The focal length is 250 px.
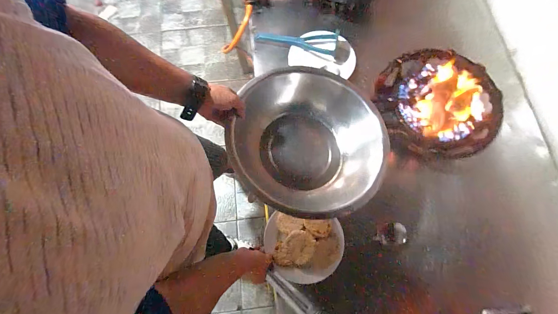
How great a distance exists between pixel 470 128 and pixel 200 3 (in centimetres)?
160.9

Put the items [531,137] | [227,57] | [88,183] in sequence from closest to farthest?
[88,183]
[531,137]
[227,57]

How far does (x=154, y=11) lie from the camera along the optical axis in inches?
62.95

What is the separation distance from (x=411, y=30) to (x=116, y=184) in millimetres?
1072

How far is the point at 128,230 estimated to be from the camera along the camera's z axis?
0.217 metres

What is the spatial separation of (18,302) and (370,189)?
1.545 ft

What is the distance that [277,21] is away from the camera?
879mm

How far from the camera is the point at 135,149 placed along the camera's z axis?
0.246 metres

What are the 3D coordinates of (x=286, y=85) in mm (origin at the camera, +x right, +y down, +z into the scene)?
(18, -162, 575)

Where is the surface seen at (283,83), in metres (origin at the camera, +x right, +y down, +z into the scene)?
(0.010, -0.166, 0.572)

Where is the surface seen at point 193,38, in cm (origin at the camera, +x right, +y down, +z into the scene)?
(-51.8, -72.3, 153.5)

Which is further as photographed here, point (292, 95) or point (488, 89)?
point (488, 89)

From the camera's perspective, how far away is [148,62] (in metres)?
0.401

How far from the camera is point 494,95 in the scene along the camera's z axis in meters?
0.661

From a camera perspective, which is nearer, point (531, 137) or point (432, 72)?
point (432, 72)

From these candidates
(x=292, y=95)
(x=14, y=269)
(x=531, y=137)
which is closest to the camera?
(x=14, y=269)

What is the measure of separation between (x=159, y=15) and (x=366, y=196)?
5.661 ft

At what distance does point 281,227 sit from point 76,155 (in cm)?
50.8

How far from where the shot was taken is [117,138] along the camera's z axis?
0.744ft

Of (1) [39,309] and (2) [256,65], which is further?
(2) [256,65]

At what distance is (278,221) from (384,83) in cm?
48.1

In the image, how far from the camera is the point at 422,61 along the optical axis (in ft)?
2.283

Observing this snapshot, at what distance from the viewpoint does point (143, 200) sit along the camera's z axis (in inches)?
9.37
